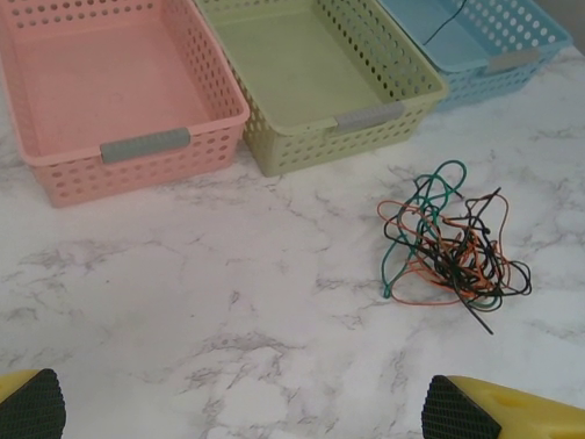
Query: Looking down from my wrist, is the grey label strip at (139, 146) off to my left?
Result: yes
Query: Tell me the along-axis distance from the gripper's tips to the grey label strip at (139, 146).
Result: 32.2 cm
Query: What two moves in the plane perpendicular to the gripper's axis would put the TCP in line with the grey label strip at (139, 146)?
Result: left 9.4 cm / down 3.7 cm
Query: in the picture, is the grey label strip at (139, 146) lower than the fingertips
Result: no
